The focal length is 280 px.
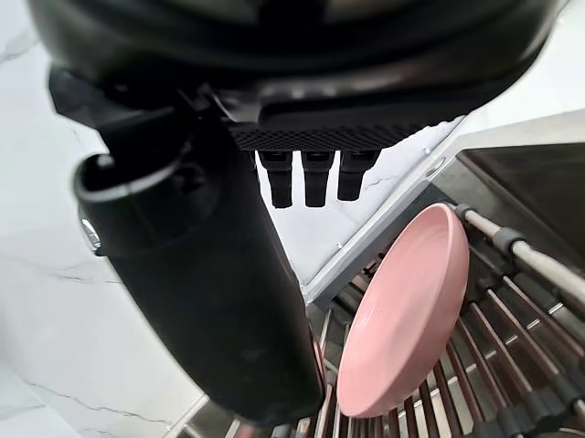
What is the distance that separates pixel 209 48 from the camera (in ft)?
0.14

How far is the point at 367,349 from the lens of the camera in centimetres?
29.0

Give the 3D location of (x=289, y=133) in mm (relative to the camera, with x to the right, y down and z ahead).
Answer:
(-2, -21, 66)

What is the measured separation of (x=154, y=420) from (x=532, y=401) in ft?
3.11

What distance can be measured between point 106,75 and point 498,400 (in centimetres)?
19.8

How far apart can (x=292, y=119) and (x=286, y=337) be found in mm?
54

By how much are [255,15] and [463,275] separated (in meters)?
0.19

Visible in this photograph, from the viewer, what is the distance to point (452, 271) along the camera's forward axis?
0.563ft

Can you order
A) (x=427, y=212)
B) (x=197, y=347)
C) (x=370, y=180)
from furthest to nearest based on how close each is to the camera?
(x=370, y=180) > (x=427, y=212) > (x=197, y=347)

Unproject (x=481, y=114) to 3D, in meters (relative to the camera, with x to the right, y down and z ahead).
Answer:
(0.270, -0.158, 0.399)

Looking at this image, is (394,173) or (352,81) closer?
(352,81)

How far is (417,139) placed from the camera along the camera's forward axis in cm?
46.8

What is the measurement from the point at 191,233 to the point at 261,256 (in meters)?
0.02

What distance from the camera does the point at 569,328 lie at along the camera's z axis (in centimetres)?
12.9

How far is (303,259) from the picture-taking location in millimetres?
568

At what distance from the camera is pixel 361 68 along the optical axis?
4.5 centimetres

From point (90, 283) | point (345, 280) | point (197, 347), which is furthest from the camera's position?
point (90, 283)

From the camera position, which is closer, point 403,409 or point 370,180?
point 403,409

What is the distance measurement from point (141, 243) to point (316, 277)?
0.51 m

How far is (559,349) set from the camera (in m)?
0.13

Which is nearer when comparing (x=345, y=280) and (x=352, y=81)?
(x=352, y=81)

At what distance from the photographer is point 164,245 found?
50mm

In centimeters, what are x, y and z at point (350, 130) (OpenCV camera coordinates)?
(1.3, -2.2, 6.5)
